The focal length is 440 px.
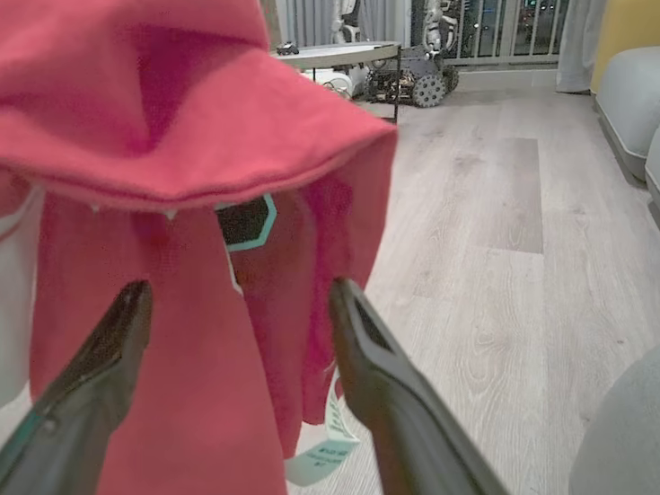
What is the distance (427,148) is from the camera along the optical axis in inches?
86.01

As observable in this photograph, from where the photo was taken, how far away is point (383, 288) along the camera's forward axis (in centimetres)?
114.4

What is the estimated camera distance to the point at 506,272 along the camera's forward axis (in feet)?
3.979

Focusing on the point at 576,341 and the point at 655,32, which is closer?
the point at 576,341

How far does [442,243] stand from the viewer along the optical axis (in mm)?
1352

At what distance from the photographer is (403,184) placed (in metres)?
1.777

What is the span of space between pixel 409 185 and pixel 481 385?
1004mm

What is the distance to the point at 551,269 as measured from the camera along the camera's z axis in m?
1.227

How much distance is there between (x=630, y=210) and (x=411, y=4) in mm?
2501

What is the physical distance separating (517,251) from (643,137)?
2.216 feet

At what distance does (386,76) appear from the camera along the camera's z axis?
10.526 ft

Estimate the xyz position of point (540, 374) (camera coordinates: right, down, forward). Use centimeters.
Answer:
(36.4, 22.4, 90.0)

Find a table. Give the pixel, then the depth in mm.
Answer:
(336, 55), 2078 mm

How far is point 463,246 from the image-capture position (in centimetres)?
133.0

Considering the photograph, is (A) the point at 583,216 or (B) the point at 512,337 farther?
(A) the point at 583,216

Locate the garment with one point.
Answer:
(111, 79)

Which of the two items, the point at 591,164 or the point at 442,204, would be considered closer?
the point at 442,204

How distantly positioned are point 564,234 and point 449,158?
75.2 centimetres

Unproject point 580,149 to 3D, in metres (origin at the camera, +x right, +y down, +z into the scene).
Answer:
(1.012, -0.407, 2.063)
